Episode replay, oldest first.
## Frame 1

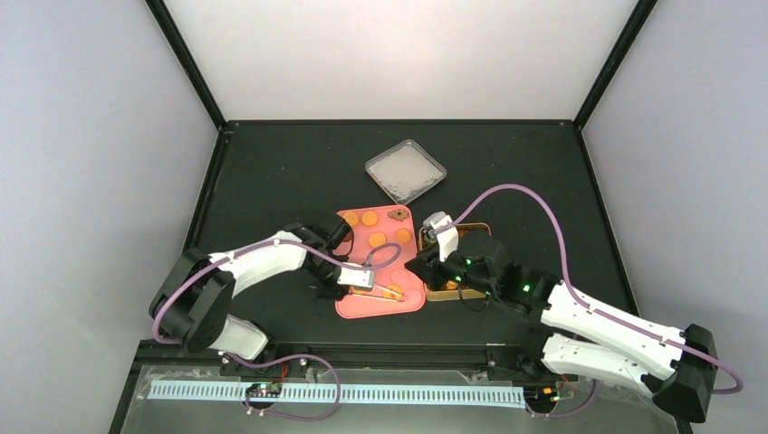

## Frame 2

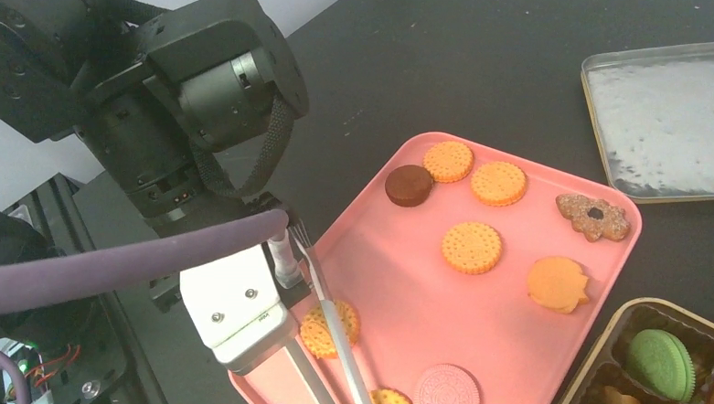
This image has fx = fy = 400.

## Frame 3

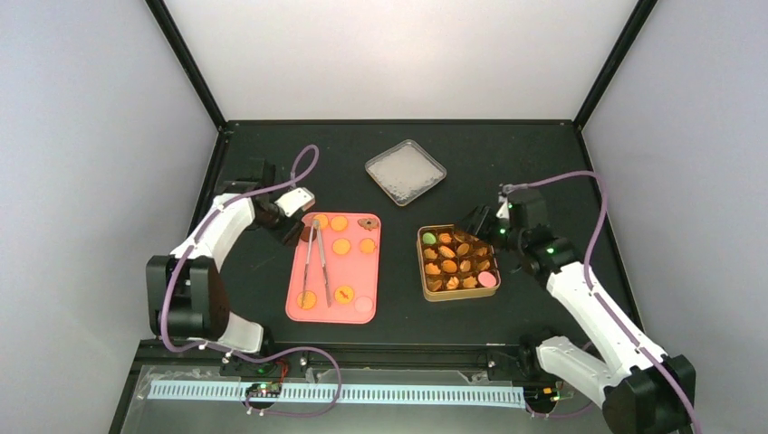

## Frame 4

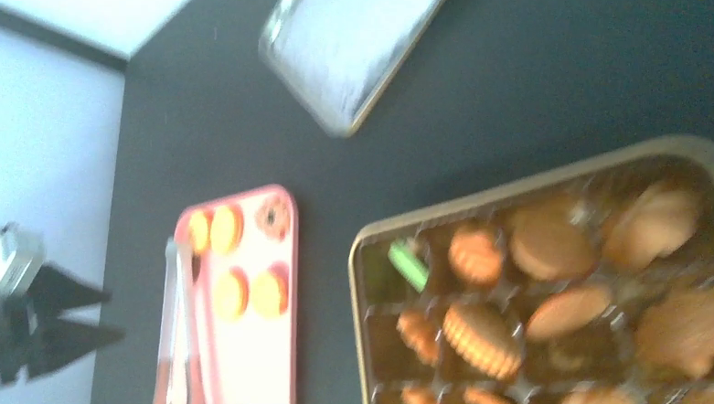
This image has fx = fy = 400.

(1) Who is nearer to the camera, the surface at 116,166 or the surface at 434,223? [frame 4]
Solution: surface at 434,223
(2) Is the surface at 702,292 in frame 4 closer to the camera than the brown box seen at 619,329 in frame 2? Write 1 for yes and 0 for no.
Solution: 1
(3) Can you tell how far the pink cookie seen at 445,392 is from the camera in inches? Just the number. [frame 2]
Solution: 10.6
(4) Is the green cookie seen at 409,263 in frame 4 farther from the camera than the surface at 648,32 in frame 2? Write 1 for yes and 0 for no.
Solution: 0
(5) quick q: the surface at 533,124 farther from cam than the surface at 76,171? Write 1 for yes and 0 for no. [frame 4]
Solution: 0
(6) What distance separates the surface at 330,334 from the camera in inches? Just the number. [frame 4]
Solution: 12.5
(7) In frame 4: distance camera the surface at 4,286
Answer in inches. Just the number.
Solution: 12.7
